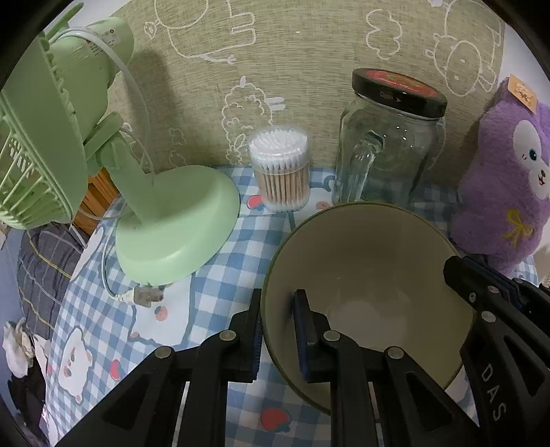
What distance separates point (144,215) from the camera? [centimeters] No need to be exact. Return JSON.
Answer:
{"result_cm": 20}
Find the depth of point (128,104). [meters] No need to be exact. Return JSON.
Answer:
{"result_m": 0.20}
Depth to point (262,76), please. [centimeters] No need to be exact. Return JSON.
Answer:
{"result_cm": 17}
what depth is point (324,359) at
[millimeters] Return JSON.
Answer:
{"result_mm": 69}
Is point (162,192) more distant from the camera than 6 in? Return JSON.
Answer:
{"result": true}
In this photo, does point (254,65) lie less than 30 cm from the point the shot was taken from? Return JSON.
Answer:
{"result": true}
